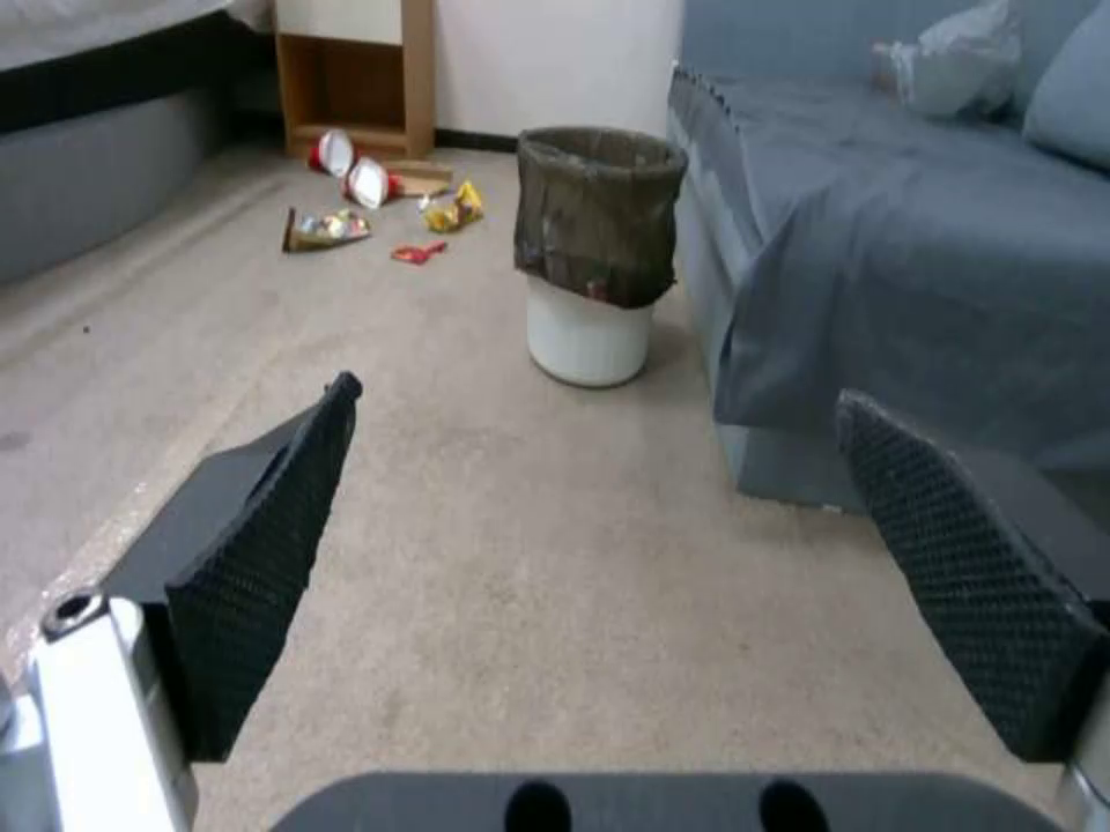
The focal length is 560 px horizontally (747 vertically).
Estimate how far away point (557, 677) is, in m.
0.50
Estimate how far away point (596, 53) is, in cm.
182.1
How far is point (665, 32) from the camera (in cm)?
178.0
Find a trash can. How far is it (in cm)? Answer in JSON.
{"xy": [599, 188], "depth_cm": 73.9}
